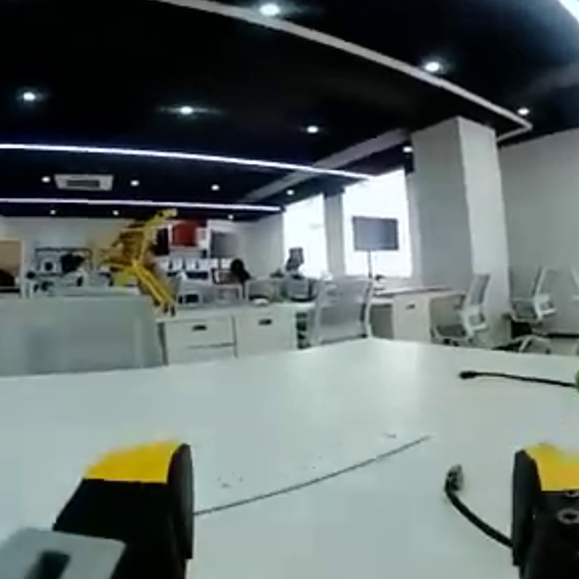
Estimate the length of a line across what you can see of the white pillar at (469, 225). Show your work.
Real span ≈ 93.9 cm
Opposite edges: (419, 230), (505, 222)
Apparent span = √((505 − 419)² + (230 − 222)²) = 86 px
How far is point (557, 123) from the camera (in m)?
4.438
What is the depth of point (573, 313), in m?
4.022
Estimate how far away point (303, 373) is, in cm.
73.6
